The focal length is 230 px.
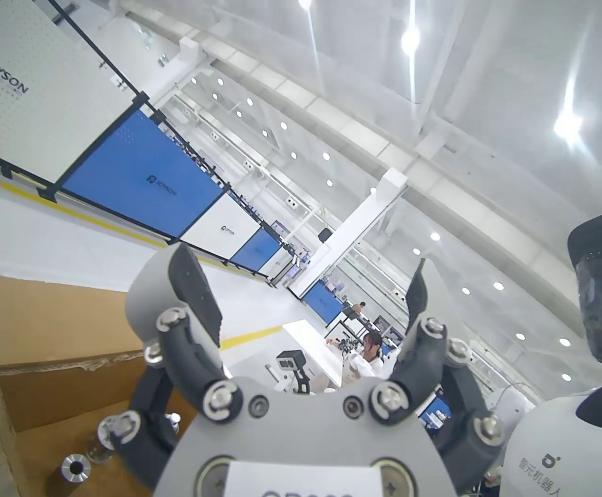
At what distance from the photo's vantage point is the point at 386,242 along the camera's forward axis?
291.58 inches

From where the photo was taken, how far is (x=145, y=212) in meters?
2.52

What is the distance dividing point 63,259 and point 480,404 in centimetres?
215.0

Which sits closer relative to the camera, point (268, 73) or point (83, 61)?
point (83, 61)

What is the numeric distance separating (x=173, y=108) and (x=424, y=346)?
913.8 cm

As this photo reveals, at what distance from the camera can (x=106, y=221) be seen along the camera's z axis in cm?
217.7

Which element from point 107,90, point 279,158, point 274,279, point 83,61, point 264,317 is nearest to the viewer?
point 83,61

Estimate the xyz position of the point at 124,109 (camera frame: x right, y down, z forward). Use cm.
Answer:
(-151.0, -114.9, 174.9)

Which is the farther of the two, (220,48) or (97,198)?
(220,48)

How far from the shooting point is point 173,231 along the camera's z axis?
9.865 feet

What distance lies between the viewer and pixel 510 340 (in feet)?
20.20

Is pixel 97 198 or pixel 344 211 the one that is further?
pixel 344 211

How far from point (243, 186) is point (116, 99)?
563.4 centimetres

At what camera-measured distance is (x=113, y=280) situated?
5.377ft

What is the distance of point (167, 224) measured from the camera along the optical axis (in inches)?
113.07

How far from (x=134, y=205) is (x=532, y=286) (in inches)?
299.49

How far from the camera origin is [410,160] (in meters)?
5.03

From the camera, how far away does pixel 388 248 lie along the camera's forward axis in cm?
742.4

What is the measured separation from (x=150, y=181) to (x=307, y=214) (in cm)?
541.0

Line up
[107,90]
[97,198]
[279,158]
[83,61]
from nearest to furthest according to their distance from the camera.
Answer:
[83,61], [107,90], [97,198], [279,158]

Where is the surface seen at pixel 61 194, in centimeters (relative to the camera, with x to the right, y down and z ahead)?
(-220.8, -48.4, 186.7)

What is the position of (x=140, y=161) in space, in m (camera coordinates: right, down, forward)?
(-1.633, -0.852, 2.124)

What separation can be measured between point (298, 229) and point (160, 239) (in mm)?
4784
